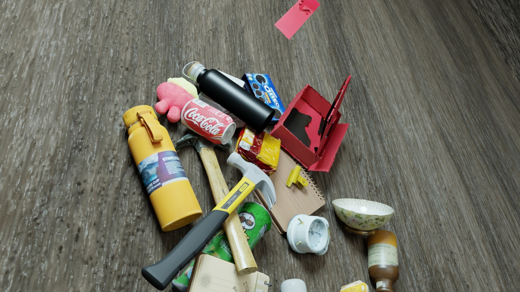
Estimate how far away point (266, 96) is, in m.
0.962
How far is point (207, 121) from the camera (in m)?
0.741
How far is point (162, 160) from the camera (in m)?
0.645
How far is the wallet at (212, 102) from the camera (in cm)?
90.4
